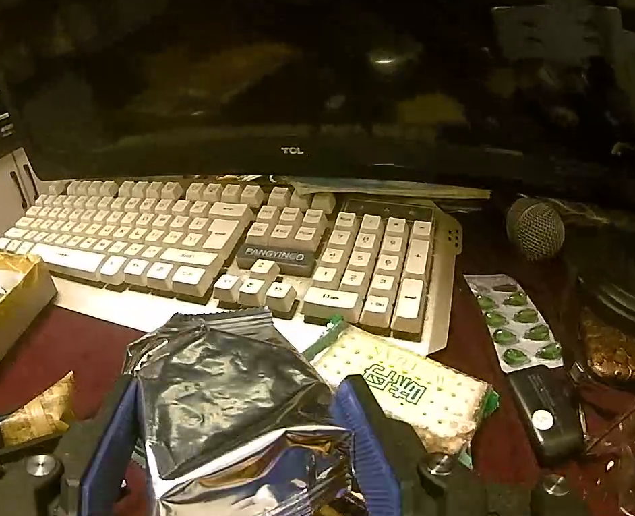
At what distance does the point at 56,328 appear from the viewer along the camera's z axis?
27.5 cm

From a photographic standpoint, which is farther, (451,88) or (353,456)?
(451,88)

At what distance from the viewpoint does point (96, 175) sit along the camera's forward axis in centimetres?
42.2

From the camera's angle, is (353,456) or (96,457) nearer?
(96,457)

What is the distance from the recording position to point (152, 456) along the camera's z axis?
0.299ft

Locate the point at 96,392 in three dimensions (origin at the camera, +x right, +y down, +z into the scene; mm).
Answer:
(-135, 84, 222)

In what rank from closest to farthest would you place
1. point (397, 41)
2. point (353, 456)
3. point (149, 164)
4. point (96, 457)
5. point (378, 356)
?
point (96, 457), point (353, 456), point (378, 356), point (397, 41), point (149, 164)

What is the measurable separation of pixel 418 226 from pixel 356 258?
54mm

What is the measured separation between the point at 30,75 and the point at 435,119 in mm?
426

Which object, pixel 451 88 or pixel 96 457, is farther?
pixel 451 88

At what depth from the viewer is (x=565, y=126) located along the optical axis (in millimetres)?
271

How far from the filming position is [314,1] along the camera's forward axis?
0.266 meters

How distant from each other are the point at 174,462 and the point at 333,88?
28.9cm

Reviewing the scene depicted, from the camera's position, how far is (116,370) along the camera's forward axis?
0.238m

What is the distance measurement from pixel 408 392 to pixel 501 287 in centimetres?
14.2

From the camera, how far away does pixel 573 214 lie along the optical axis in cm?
31.9

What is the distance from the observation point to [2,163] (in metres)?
0.946

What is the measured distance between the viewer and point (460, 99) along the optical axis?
0.940 feet

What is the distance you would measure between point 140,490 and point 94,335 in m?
0.142

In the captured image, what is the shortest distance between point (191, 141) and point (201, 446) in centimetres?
32.7

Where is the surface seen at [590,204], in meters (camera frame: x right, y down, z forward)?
(0.241, -0.047, 0.304)

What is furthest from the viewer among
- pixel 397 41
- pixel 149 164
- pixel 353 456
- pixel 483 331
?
pixel 149 164

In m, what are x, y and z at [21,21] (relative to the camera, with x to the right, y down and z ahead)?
(-0.303, -0.266, 0.310)
